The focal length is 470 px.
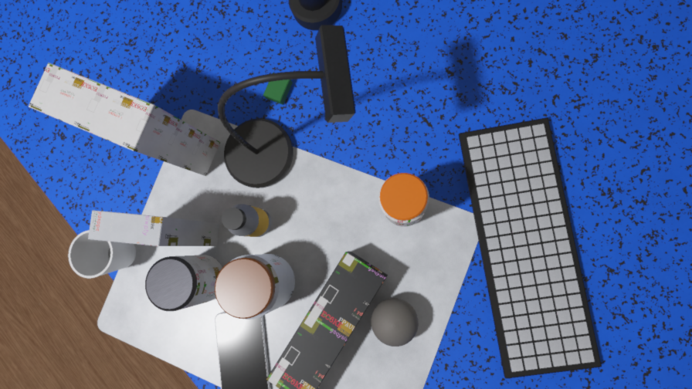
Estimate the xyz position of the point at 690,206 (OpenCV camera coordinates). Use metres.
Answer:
(0.487, 0.017, 0.670)

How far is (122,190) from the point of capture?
0.781 metres

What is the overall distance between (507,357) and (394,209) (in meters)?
0.283

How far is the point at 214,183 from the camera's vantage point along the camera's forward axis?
0.761 m

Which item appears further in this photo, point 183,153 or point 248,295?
point 183,153

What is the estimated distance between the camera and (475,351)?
68.5cm

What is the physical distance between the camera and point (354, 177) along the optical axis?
73.4cm

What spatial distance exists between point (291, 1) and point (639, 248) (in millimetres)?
633

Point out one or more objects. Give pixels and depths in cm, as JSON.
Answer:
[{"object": "ball", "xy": [395, 322], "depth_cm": 63.8}, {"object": "bottle", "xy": [246, 221], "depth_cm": 65.1}, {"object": "box", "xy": [151, 230], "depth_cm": 57.6}]

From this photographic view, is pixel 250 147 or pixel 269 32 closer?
pixel 250 147

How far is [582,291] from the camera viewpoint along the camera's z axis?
663 millimetres

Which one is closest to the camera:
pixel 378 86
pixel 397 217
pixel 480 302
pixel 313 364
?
pixel 397 217

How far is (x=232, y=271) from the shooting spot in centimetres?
62.1

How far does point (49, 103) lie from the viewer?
22.91 inches

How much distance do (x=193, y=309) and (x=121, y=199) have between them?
0.219m

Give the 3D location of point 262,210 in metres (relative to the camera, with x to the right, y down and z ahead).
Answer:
(-0.128, 0.024, 0.721)

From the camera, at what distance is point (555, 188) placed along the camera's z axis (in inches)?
26.75

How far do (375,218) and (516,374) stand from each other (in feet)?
0.970
